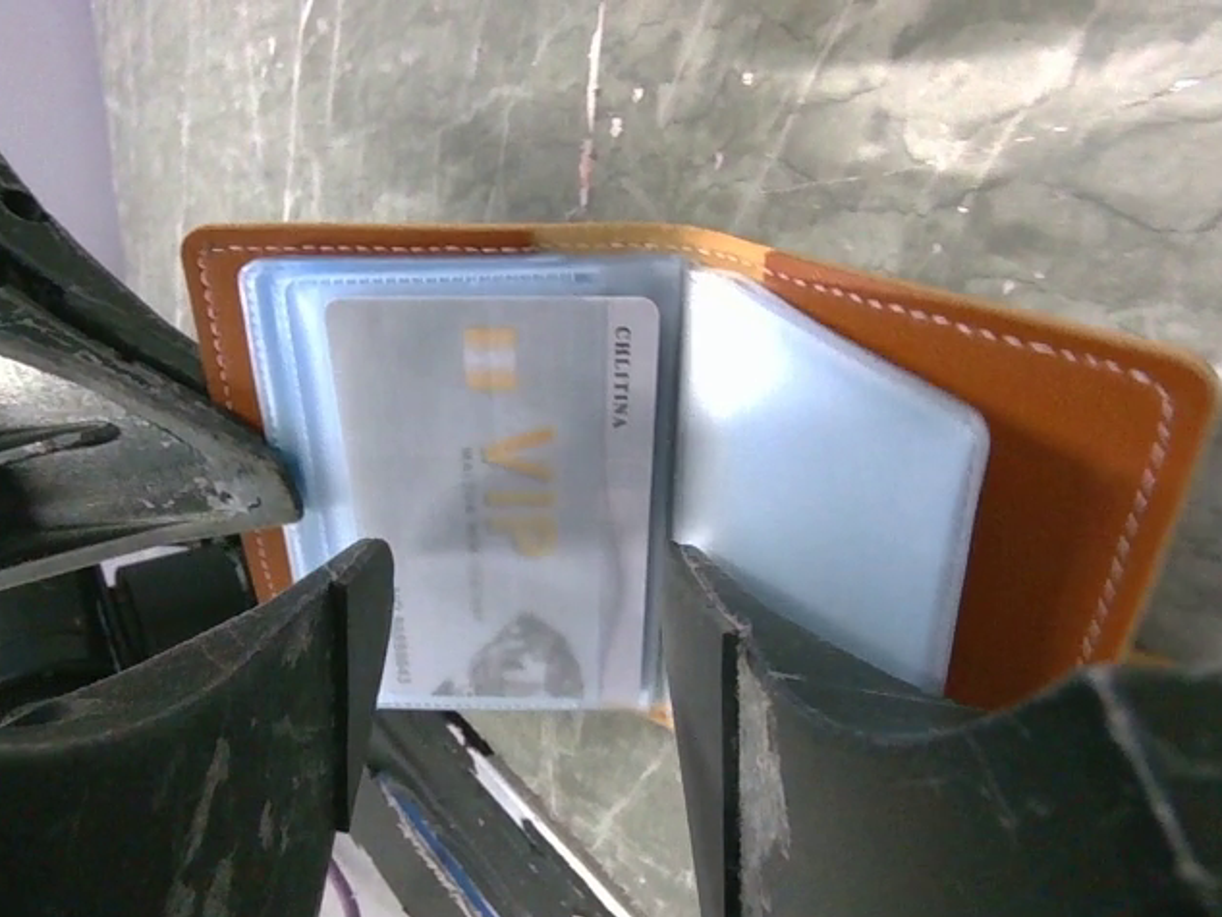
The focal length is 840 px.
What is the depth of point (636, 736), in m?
0.214
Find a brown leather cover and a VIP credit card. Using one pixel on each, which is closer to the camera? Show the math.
Brown leather cover: at (1097, 404), depth ≈ 9.3 cm
VIP credit card: at (493, 387), depth ≈ 13.7 cm
Comparison: 9.3 < 13.7
Closer to the camera: brown leather cover
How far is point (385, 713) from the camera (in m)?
0.345
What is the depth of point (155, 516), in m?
0.157
